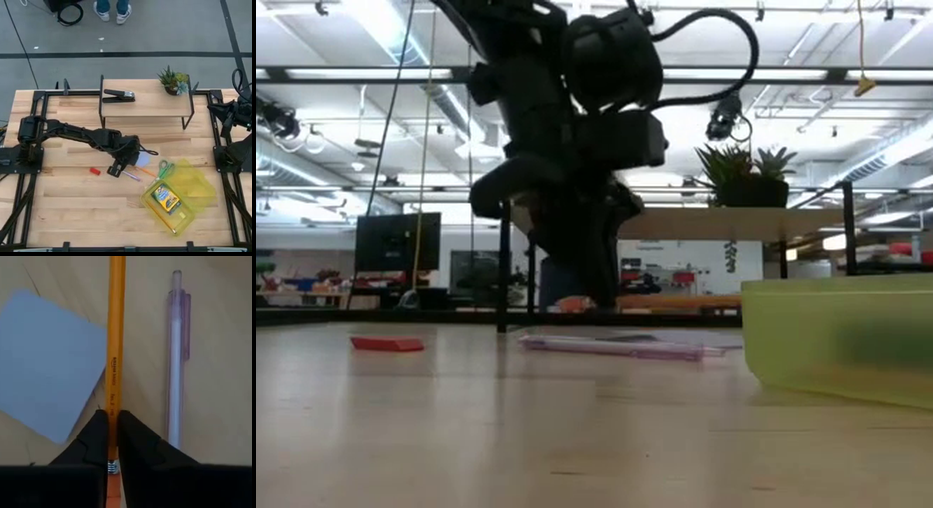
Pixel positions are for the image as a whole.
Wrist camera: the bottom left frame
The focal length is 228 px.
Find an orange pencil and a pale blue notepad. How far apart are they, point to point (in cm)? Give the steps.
Orange pencil: pixel (115, 340), depth ≈ 9.6 cm
Pale blue notepad: pixel (38, 375), depth ≈ 13.9 cm
Gap across the image ≈ 4.5 cm
Depth gap = 13.9 - 9.6 = 4.3 cm
Distance = sqrt(gap across the image^2 + depth gap^2) = sqrt(4.5^2 + 4.3^2) = 6.2 cm
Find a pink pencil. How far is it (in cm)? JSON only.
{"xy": [178, 361], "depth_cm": 13.7}
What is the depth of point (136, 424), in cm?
8.7
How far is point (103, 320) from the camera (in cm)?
14.5
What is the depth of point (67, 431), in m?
0.135
